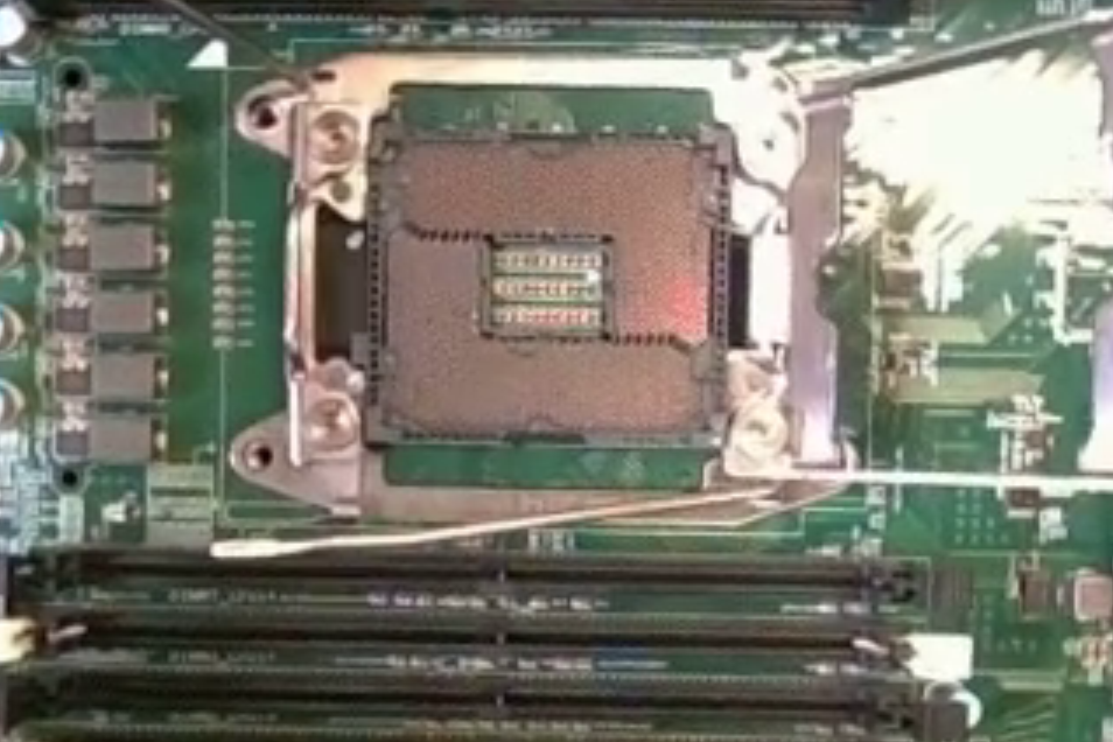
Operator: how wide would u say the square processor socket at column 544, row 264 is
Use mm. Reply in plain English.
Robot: To grasp the square processor socket at column 544, row 264, the gripper must open about 57 mm.
